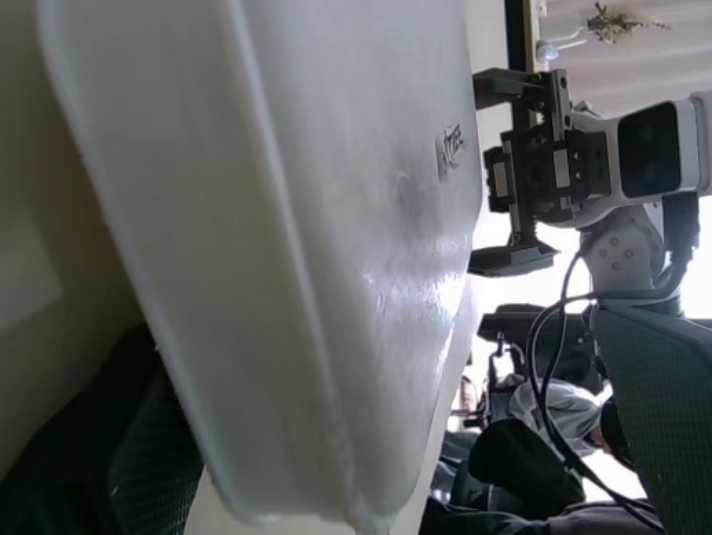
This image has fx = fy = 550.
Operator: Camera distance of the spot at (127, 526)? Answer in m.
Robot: Approximately 0.06 m.
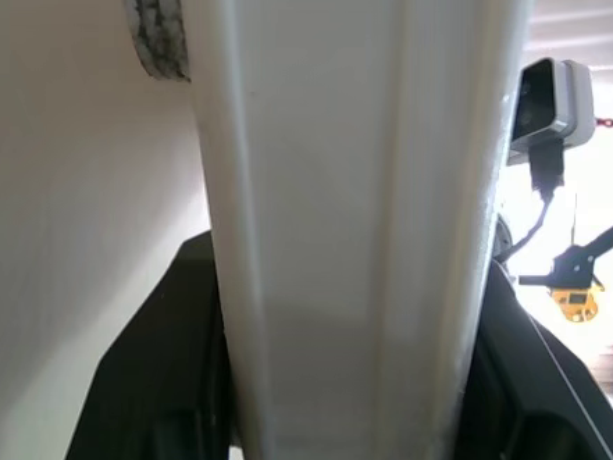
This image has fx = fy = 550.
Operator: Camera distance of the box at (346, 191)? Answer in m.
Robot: Approximately 0.06 m.
